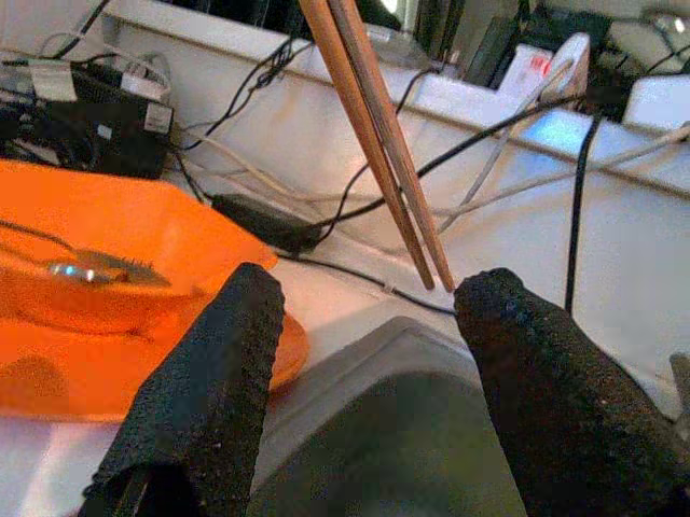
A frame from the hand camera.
- Given pixel 618,406 and pixel 283,208, return the one farther from the camera. Use a full sentence.
- Of pixel 618,406 and pixel 283,208, the camera is farther from pixel 283,208.
- Given pixel 461,365 and pixel 150,112, return the one farther from the camera. Use a full sentence.
- Of pixel 461,365 and pixel 150,112, the camera is farther from pixel 150,112.
- Given pixel 198,348 and pixel 188,134, return the one farther from the camera. Use a full sentence.
- Of pixel 198,348 and pixel 188,134, the camera is farther from pixel 188,134.
- How far is pixel 636,123 from me, looking through this camera, in mm? A rough figure will do. Use a full sentence.
- The distance from the camera to pixel 636,123 is 368 millimeters.
